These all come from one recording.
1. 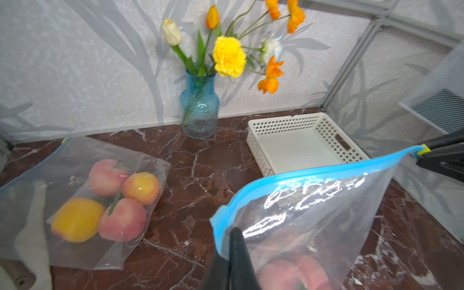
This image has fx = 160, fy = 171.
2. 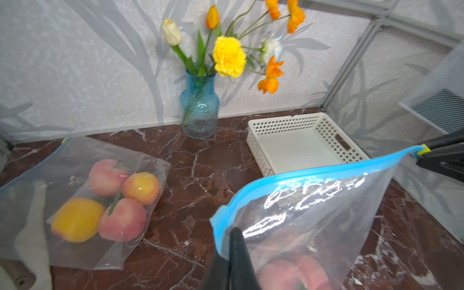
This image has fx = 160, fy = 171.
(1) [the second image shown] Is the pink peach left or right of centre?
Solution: Left
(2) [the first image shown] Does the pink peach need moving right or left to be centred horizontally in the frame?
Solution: Right
